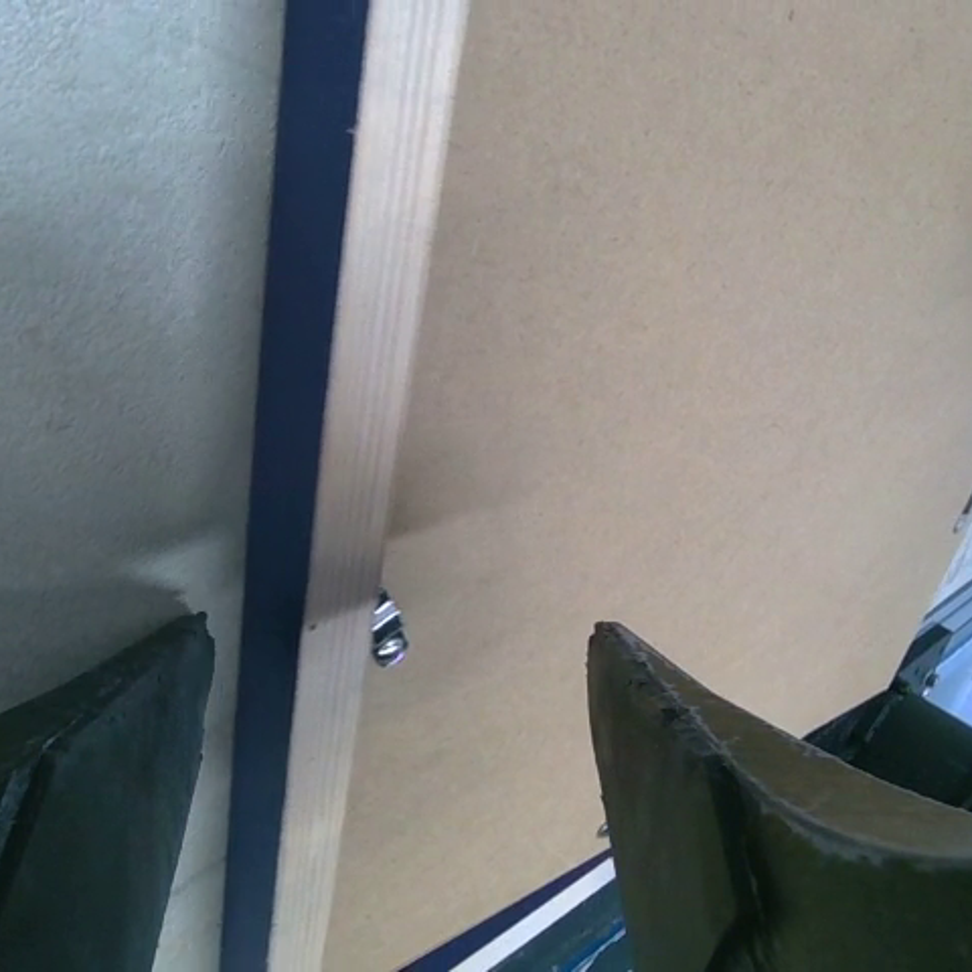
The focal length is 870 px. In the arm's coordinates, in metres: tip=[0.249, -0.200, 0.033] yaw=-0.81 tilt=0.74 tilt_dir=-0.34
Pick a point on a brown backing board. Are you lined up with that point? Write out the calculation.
Brown backing board: at (786, 197)
Going straight down, the gripper lands at: (362, 607)
Offset right in the picture ≈ 0.122 m
Offset up in the picture ≈ 0.055 m
Picture right, in the arm's axes = (cos(yaw), sin(yaw)) = (cos(-0.81), sin(-0.81)) = (0.689, -0.724)
Picture up, in the arm's axes = (-sin(yaw), cos(yaw)) = (0.724, 0.689)
Move = offset right · picture right + offset up · picture up = 0.122 · (0.689, -0.724) + 0.055 · (0.724, 0.689) = (0.124, -0.050) m
Goal = tip + move = (0.249, -0.200) + (0.124, -0.050) = (0.373, -0.250) m
Length of the move = √(0.124² + (-0.050)²) = 0.134 m
Lined up (within 0.02 m)? 0.134 ≥ 0.02, so no
